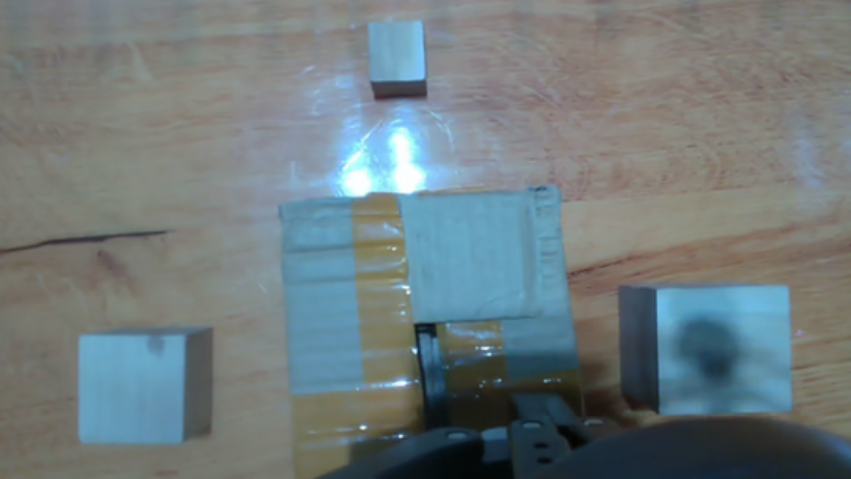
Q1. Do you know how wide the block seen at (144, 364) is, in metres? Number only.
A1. 0.061

